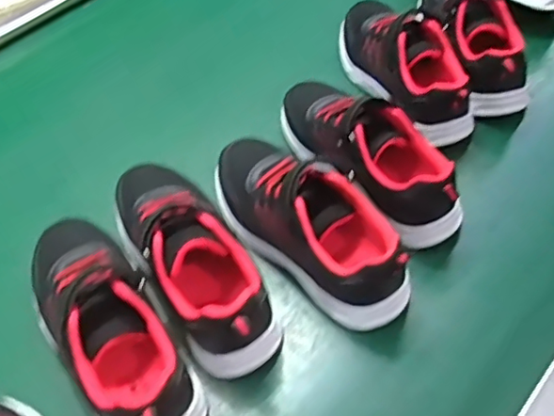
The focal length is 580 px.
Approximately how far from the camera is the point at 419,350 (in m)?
0.49

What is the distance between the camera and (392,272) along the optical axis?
0.46 meters

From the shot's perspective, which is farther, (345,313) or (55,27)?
(55,27)

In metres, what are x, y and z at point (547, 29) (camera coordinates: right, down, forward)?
(0.360, -0.237, 0.757)

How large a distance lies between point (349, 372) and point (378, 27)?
16.02 inches

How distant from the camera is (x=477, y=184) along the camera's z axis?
1.990 feet

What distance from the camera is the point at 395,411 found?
0.47m

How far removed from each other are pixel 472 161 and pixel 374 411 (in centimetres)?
30.5

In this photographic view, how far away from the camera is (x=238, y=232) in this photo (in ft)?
1.89

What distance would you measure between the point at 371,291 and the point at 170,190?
207 millimetres

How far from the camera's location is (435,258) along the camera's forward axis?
54.1cm

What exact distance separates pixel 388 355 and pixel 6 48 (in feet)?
2.35

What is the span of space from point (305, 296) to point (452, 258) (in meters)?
0.15

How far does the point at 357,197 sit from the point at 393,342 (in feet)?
0.42

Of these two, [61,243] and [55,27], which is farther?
[55,27]

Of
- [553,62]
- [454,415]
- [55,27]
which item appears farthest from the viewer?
[55,27]

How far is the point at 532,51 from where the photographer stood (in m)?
0.77

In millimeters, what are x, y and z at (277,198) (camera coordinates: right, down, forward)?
(1, -9, 510)

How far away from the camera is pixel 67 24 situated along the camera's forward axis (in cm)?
89.4

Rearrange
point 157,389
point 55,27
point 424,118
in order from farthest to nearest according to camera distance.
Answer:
point 55,27 > point 424,118 > point 157,389

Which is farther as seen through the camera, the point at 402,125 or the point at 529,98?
the point at 529,98

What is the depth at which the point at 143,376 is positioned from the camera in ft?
1.55

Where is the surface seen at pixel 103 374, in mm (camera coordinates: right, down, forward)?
(-134, 129, 458)
